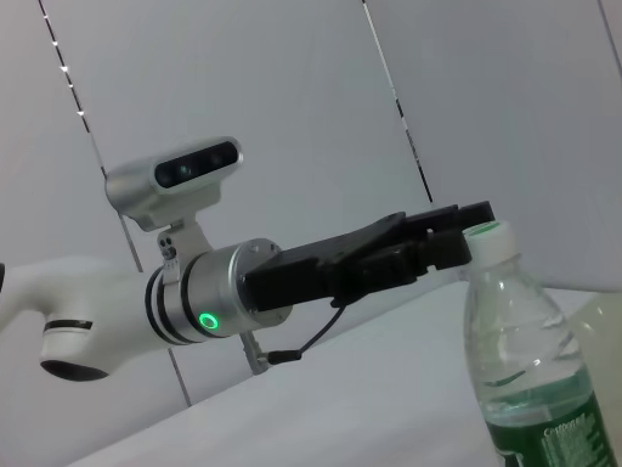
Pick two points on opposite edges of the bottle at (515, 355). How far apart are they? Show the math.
Physical span: about 5.7 cm
Edges: (469, 370), (573, 337)
Apparent span = sqrt((573 - 469)^2 + (370 - 337)^2) = 109 px
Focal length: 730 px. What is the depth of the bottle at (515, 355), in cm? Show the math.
Depth = focal length * physical span / apparent span = 730 * 5.7 / 109 = 38.2 cm
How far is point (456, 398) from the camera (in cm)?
65.5
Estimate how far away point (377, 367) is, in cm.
80.4
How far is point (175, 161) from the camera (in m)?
0.475
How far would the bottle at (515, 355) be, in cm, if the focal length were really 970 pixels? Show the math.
Depth = focal length * physical span / apparent span = 970 * 5.7 / 109 = 50.7 cm
